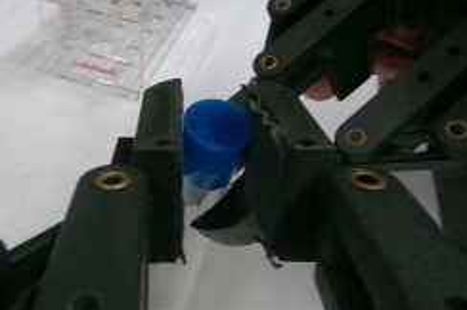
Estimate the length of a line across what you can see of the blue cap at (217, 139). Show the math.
Physical span ≈ 1.7 cm
Endpoints: (217, 100), (217, 173)
Apparent span = 173 − 100 = 73 px
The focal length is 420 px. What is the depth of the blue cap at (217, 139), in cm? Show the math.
Distance from the camera = focal length × physical span / apparent span = 420 × 1.7 / 73 = 9.8 cm
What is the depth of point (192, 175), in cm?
9.9
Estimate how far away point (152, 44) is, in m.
0.357
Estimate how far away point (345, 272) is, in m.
0.068
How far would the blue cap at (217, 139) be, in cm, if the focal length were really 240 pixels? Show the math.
Distance from the camera = focal length × physical span / apparent span = 240 × 1.7 / 73 = 5.6 cm
